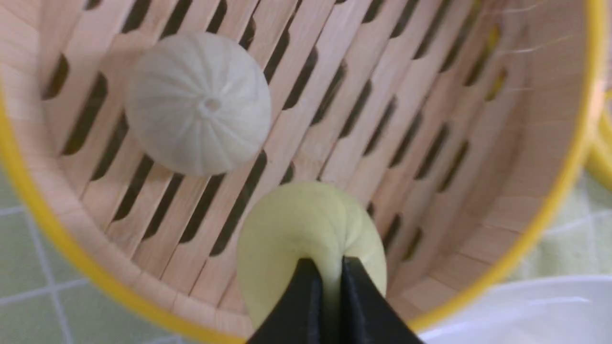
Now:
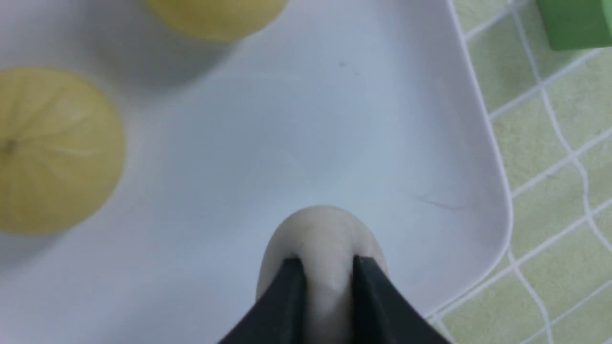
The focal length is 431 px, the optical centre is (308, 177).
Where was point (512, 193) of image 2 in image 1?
out of view
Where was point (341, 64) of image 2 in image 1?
out of view
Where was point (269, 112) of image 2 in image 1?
out of view
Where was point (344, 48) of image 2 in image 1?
out of view
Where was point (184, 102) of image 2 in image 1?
out of view
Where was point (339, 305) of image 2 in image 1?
moved
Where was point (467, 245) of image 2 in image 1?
out of view
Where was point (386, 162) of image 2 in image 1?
out of view
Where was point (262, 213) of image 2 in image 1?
out of view
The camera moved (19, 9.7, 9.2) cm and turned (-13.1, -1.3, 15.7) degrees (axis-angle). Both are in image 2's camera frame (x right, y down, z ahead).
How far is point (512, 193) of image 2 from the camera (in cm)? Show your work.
Same point in image 1: out of view, so can't triangulate
Depth ≈ 21.7 cm
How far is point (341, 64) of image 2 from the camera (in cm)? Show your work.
Same point in image 1: out of view, so can't triangulate
Depth ≈ 18.6 cm
